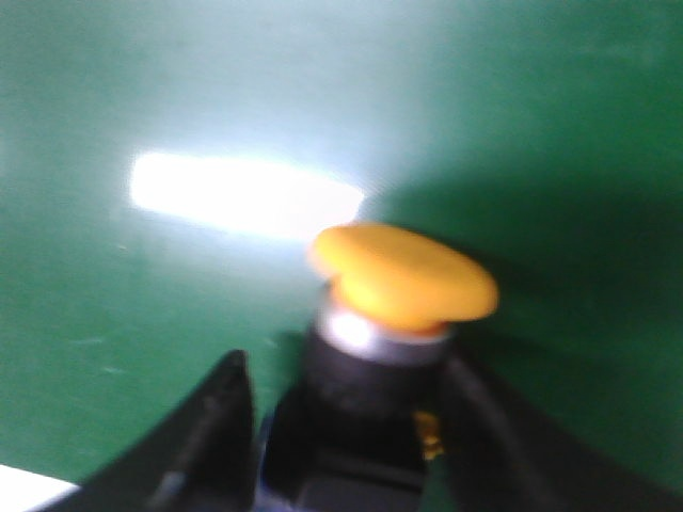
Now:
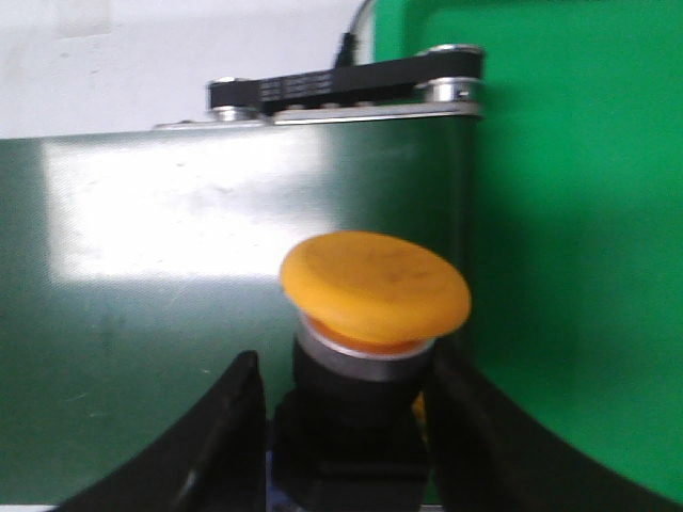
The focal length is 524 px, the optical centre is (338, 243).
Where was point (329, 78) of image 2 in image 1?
out of view
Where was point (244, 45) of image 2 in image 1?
out of view
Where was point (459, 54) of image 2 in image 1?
out of view
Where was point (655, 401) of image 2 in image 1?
out of view
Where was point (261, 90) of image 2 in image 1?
out of view
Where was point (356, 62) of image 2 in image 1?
out of view
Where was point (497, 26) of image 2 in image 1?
out of view
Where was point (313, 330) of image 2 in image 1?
moved
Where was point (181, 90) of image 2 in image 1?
out of view
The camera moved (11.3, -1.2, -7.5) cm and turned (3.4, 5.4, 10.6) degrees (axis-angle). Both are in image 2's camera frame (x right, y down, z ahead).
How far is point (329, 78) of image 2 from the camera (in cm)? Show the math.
In image 1: out of view, so can't triangulate
Estimated depth ≈ 21.5 cm
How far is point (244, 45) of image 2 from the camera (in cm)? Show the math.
In image 1: out of view, so can't triangulate
Estimated depth ≈ 27.5 cm
